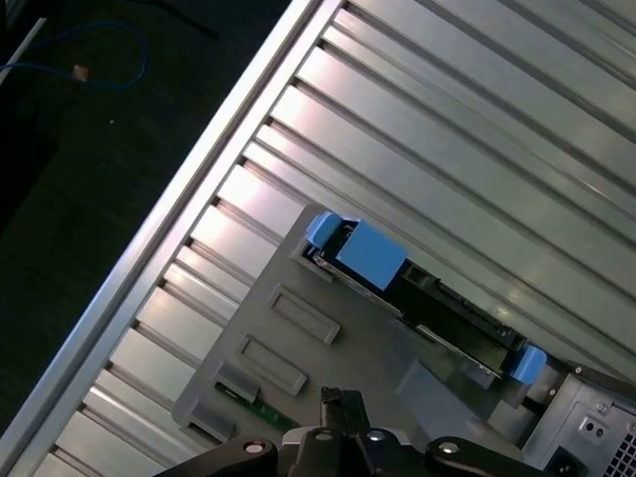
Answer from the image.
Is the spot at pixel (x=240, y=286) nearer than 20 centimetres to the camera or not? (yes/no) no
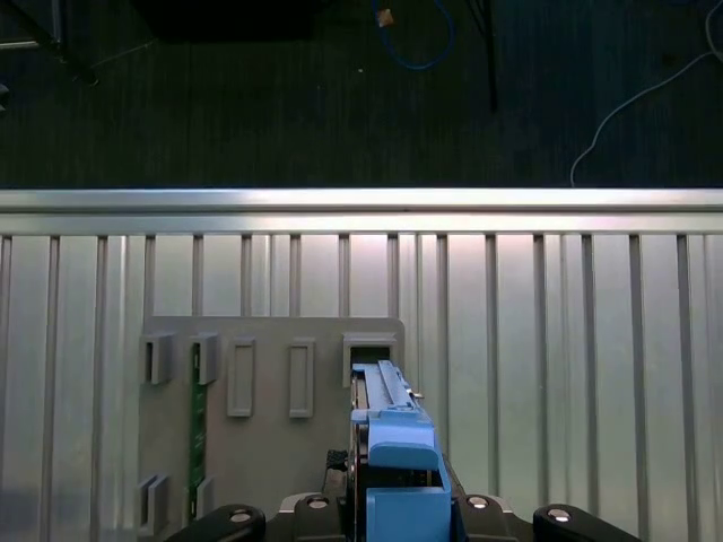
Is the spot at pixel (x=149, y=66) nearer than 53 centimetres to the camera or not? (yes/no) no
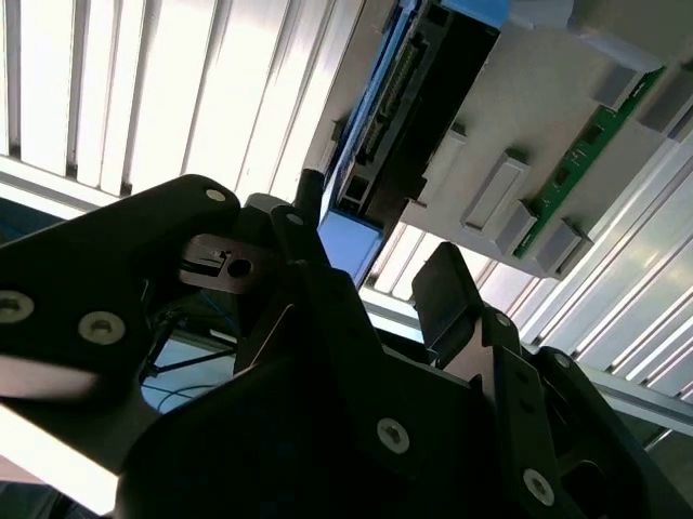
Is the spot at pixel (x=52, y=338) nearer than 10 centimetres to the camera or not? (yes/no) yes
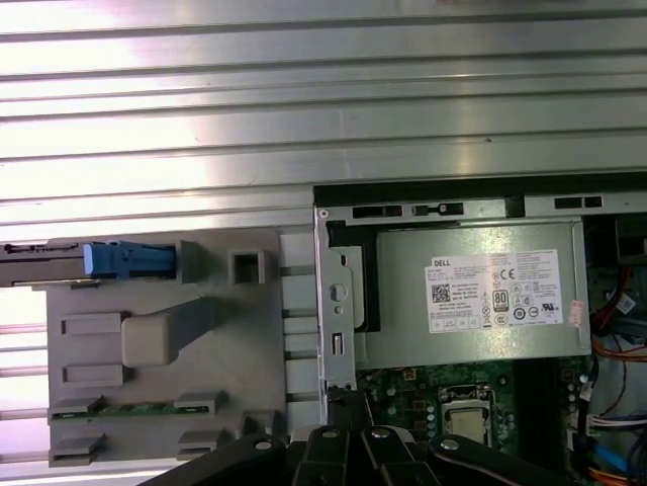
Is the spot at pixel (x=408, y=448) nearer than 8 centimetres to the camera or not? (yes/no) no
